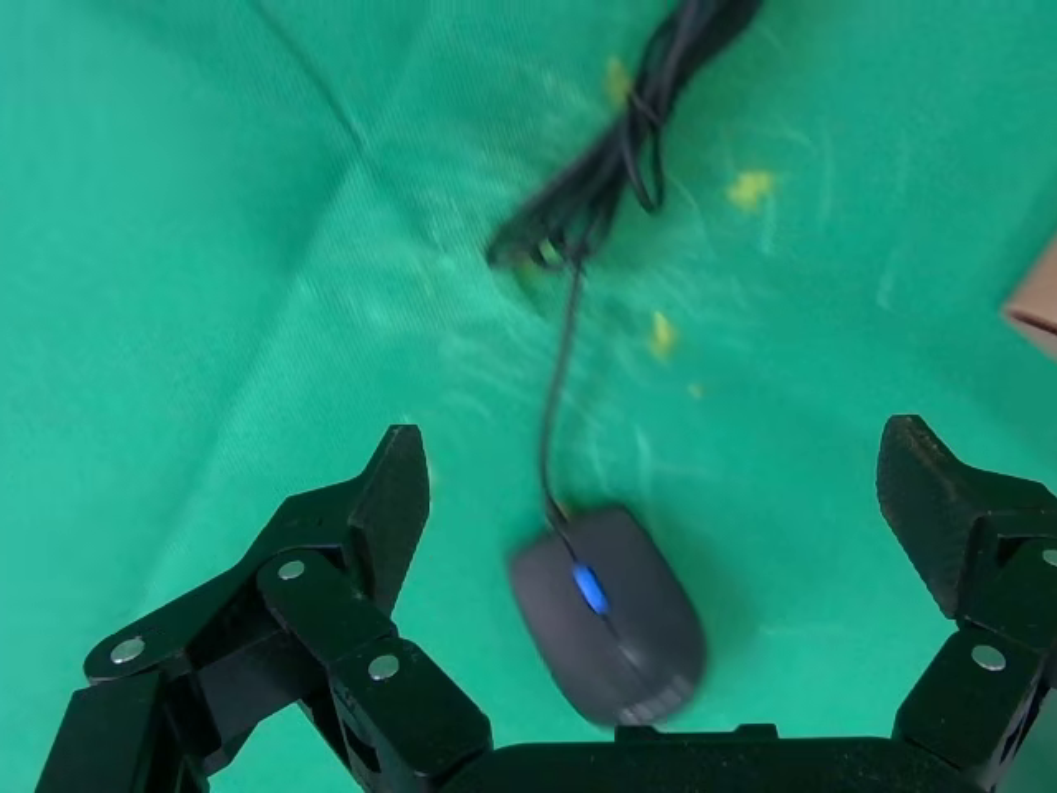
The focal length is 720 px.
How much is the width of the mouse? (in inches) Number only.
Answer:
2.3
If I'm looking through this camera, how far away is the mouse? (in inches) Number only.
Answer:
10.7
